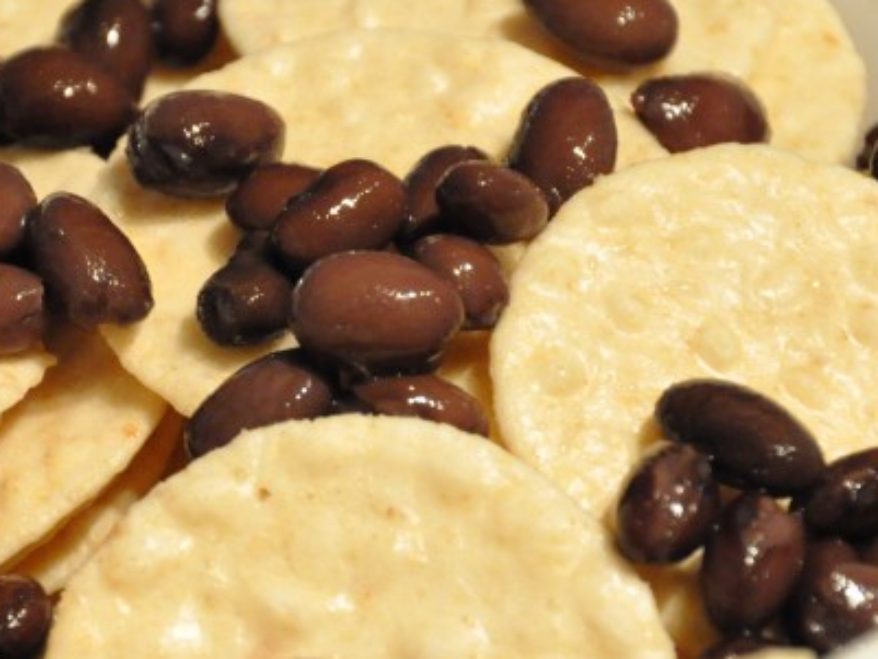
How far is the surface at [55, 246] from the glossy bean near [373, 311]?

0.027 metres

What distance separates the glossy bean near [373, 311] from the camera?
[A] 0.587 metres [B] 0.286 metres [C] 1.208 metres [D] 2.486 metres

[B] 0.286 metres

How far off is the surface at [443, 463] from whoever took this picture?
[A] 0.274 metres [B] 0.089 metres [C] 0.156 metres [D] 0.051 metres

[A] 0.274 metres

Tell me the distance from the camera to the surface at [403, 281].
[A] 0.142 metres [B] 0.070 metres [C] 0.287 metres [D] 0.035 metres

[C] 0.287 metres

